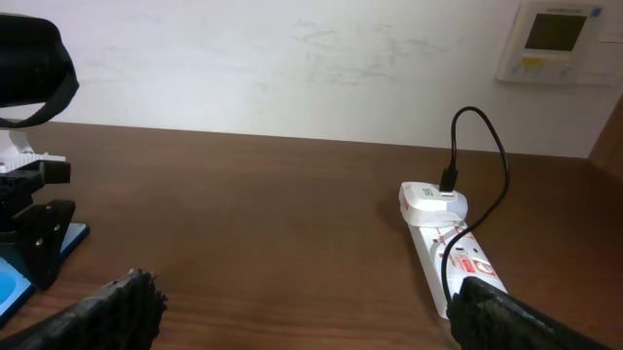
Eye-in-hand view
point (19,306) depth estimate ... 26.6 centimeters
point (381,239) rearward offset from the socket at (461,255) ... 5.4 centimeters
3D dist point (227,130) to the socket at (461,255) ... 47.0 centimeters
